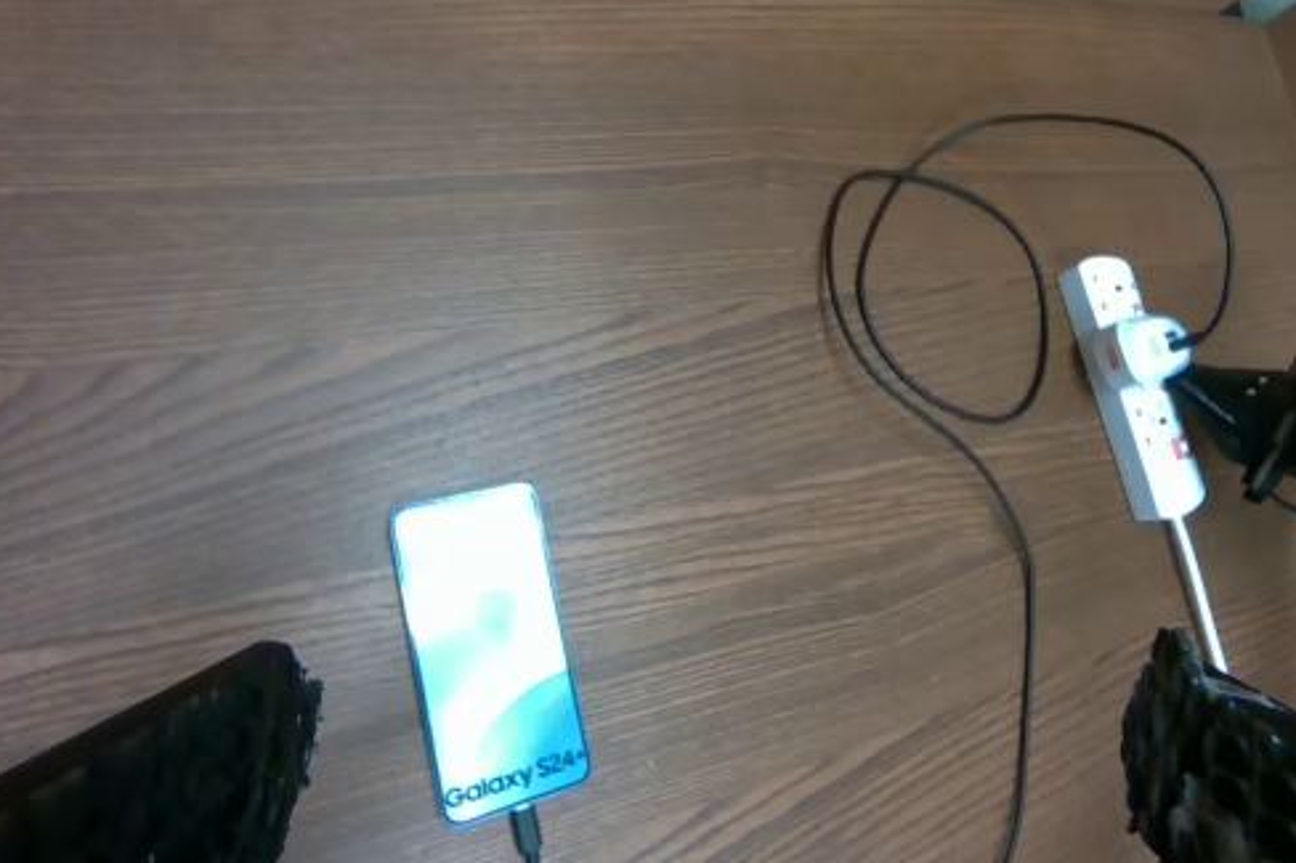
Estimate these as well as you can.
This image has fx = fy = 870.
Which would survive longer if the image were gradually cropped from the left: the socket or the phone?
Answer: the socket
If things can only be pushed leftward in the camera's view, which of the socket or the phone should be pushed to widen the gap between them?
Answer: the phone
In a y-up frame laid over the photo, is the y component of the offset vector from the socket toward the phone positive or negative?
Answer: negative
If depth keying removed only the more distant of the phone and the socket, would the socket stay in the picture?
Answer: no
